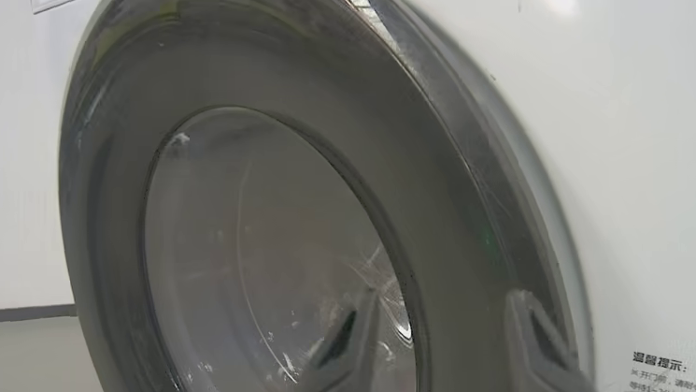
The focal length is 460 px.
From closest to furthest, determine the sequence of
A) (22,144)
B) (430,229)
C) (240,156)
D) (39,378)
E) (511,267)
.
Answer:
(511,267), (430,229), (240,156), (39,378), (22,144)

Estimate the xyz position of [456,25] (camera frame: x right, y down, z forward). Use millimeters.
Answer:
(49, -76, 205)

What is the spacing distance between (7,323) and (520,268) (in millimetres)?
1793

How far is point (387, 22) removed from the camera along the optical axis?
0.592ft

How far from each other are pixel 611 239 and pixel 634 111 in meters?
0.052

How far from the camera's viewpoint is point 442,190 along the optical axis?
17.2cm

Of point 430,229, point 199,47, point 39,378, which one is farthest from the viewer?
point 39,378

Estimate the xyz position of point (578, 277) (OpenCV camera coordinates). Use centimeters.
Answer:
(10.0, 3.5, 18.4)

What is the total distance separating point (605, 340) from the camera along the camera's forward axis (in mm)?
178

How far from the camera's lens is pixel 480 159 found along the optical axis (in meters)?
0.163

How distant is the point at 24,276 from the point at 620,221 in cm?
176.8

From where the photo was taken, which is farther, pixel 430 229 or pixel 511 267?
pixel 430 229

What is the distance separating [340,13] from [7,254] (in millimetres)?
1681

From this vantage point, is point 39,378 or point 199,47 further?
point 39,378

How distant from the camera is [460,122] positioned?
0.546 feet

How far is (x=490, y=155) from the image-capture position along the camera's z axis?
0.534 ft

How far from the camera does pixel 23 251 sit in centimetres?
153.0

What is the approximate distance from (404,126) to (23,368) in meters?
1.416

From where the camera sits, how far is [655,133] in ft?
0.521

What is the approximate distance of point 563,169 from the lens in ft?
0.600

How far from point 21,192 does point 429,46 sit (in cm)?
163.5

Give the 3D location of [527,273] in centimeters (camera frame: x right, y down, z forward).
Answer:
(6.4, 2.8, 15.5)

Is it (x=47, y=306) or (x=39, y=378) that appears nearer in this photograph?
(x=39, y=378)
